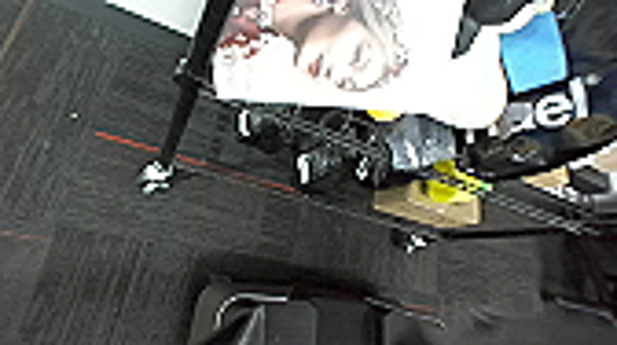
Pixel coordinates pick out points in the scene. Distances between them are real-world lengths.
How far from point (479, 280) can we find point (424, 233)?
0.526 m

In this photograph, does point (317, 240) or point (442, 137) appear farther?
point (317, 240)

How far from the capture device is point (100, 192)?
31.92 inches

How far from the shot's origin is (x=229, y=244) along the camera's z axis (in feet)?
3.066

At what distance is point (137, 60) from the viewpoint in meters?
0.918

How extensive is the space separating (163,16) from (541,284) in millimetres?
1915

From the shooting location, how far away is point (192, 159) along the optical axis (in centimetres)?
93.2

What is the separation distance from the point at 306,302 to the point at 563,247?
5.616 feet

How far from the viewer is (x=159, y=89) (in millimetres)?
931

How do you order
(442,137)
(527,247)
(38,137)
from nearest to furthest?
1. (442,137)
2. (38,137)
3. (527,247)

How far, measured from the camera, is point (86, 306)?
750 mm

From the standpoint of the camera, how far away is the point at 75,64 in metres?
0.842

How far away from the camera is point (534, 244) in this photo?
5.369ft

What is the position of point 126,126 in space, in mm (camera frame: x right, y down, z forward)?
(-470, -146, 869)

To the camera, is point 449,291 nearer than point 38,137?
No

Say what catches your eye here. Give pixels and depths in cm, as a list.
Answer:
- shelf [159,174]: 80.6 cm

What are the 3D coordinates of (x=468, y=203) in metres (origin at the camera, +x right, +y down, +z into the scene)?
(0.467, 0.063, 0.934)

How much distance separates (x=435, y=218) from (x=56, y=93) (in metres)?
1.046
